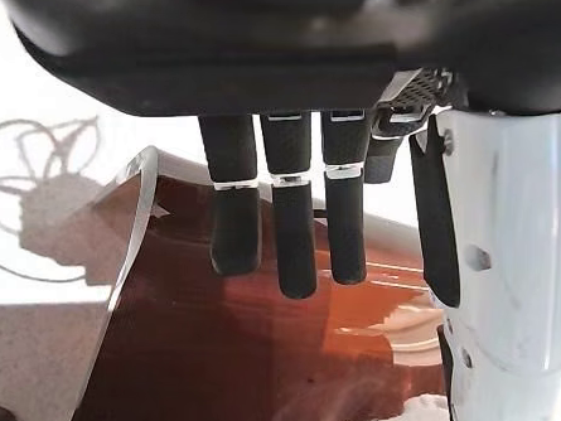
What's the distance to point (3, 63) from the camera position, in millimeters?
419 millimeters
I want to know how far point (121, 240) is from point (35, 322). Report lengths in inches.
4.1 inches
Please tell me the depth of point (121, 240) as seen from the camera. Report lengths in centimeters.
44.1 centimeters
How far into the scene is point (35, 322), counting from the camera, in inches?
15.6 inches
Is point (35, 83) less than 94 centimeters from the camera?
Yes
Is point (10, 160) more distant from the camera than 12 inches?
Yes
